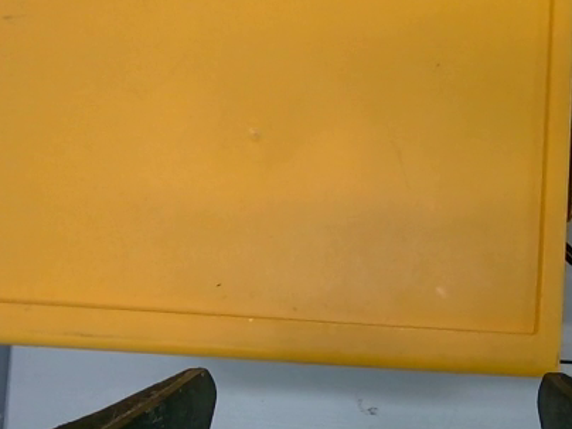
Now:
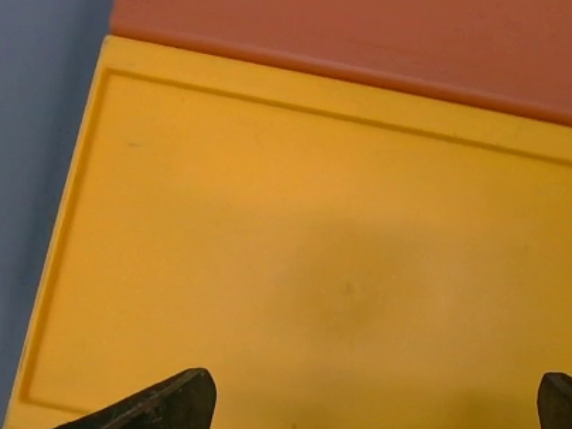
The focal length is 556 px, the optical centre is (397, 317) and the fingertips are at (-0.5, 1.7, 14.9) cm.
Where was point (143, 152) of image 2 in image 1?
[21, 23]
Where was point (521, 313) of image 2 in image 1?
[441, 139]
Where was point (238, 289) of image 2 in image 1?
[144, 150]
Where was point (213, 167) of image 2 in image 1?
[97, 29]
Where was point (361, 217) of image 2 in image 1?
[259, 58]
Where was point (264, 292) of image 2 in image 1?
[171, 149]
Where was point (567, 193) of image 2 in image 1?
[473, 1]
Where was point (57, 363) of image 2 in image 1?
out of view
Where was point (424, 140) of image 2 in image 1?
out of view
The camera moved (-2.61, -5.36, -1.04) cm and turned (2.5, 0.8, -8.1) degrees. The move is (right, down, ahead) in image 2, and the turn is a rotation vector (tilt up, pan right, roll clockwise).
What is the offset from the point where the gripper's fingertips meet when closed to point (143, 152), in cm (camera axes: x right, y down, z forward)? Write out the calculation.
Same point in image 1: (21, 23)
Lens distortion: small
With the camera's turn undone = (21, 23) rotated by (-2.5, -0.8, 8.1) degrees = (62, 2)
Parallax in y = 2 - 152 = -150 px
Pixels from centre = 2 - 317 = -315 px
Depth = (focal length * move down - pixels from centre * move ahead) / parallax = (556 * (-5.36) - (-315) * (-1.04)) / (-150) = (-2980.16 - 327.6) / (-150) = -3307.76 / (-150) = 22.1 cm
Right of the camera ~ -10.2 cm
Down from the camera ~ -6.7 cm
Offset = (right, down, depth) - fingertips = (-10.2, -6.7, 22.1) - (-0.5, 1.7, 14.9) = (-9.7, -8.4, 7.2) cm
Between the fingers? no
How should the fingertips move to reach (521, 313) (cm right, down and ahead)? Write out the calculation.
Same point in image 1: (441, 139)
Lens distortion: small
With the camera's turn undone = (441, 139) rotated by (-2.5, -0.8, 8.1) degrees = (455, 173)
Parallax in y = 173 - 313 = -140 px
Pixels from centre = 173 - 317 = -144 px
Depth = (focal length * move down - pixels from centre * move ahead) / parallax = (556 * (-5.36) - (-144) * (-1.04)) / (-140) = (-2980.16 - 149.76) / (-140) = -3129.92 / (-140) = 22.4 cm
Right of the camera = (x - centre x) * depth / focal length = (521 - 397) * 22.4 / 556 = 5.0 cm
Down from the camera = (y - centre y) * depth / focal length = (313 - 317) * 22.4 / 556 = -0.2 cm
Offset = (right, down, depth) - fingertips = (5.0, -0.2, 22.4) - (-0.5, 1.7, 14.9) = (5.5, -1.9, 7.5) cm
Between the fingers? no
